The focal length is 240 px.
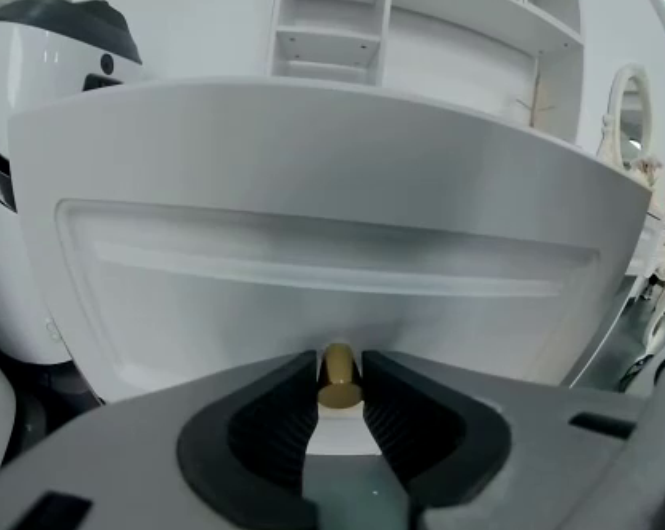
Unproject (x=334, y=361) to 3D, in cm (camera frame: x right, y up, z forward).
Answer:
(0.1, -4.3, 10.4)

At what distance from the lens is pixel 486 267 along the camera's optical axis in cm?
11.1

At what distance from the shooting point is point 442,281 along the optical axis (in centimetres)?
10.9

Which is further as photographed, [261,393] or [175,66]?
[175,66]

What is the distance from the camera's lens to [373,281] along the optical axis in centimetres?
10.7

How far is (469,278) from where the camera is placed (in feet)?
0.36

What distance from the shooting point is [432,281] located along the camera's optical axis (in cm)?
10.9

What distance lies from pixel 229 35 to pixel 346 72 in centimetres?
42.5

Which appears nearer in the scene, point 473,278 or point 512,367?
point 473,278

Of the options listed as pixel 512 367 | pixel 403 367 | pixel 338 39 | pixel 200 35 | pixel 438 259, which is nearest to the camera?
pixel 403 367

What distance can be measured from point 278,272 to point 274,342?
0.04 meters

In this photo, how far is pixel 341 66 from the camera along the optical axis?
62.7cm

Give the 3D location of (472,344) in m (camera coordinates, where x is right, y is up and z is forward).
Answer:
(0.078, -0.046, 0.122)

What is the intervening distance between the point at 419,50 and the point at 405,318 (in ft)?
3.07

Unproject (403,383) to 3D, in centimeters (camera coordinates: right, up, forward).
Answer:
(2.4, -4.1, 7.7)

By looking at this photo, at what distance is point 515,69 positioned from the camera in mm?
618

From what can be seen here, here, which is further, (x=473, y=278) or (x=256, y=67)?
(x=256, y=67)

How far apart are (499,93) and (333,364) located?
108.9 centimetres

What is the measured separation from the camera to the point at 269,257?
0.10 m

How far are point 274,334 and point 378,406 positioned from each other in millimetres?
57

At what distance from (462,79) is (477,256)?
935 millimetres

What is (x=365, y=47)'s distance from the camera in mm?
468

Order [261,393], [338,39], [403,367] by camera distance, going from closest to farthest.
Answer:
1. [261,393]
2. [403,367]
3. [338,39]
